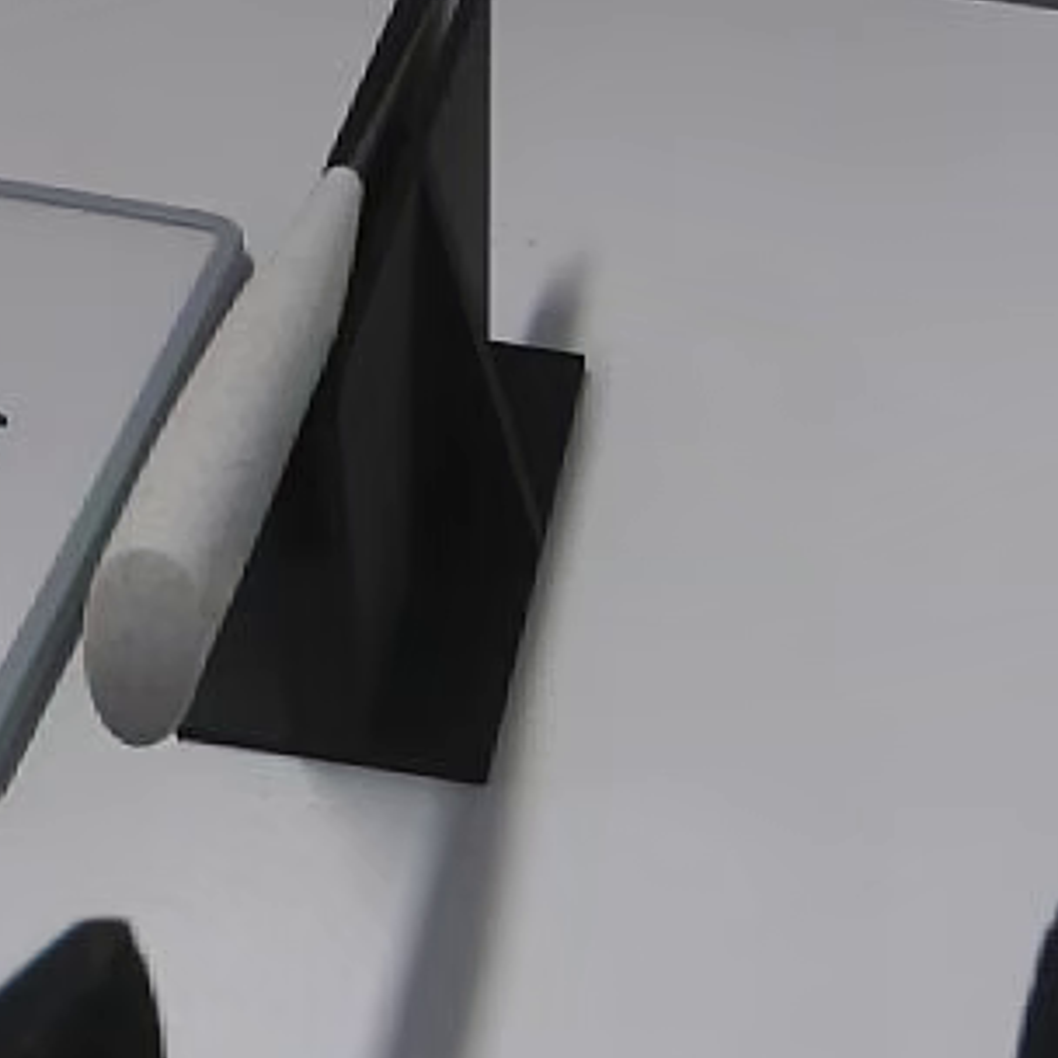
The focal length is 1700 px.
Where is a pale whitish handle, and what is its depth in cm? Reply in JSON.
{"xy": [182, 541], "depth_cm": 26.3}
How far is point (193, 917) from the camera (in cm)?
38.8
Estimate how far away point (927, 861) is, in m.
0.410
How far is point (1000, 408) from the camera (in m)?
0.509
